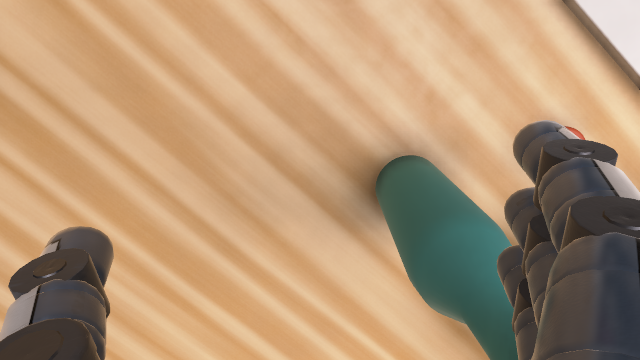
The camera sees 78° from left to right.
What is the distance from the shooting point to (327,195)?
15.77 inches

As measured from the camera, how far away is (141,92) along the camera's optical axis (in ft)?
1.22

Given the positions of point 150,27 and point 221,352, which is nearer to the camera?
point 150,27

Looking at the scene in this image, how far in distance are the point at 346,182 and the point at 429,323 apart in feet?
0.62

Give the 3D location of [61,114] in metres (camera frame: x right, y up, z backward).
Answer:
(-0.246, 0.062, -0.378)

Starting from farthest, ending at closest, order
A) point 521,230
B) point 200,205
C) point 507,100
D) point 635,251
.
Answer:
point 200,205 → point 507,100 → point 521,230 → point 635,251

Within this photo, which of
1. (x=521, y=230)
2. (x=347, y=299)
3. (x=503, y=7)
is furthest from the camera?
(x=347, y=299)

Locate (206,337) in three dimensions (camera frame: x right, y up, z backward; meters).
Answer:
(-0.128, -0.178, -0.450)

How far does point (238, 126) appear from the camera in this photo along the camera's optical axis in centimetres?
38.1

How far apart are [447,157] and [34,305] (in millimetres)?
355

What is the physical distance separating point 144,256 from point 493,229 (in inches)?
13.69

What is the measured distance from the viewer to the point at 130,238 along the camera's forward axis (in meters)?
0.41

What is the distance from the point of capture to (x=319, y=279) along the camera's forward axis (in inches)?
16.85

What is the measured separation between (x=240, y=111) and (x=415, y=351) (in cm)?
32.8

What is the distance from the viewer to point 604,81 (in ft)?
1.21

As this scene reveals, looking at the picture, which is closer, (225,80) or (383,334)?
(225,80)

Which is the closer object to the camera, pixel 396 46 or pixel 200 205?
pixel 396 46

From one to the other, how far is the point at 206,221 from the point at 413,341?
266mm

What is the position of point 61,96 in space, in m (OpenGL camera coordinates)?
(-0.243, 0.078, -0.374)

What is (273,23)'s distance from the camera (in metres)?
0.35

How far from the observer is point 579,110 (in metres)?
0.38

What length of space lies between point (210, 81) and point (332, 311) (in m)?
0.27

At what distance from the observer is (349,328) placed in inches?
17.54
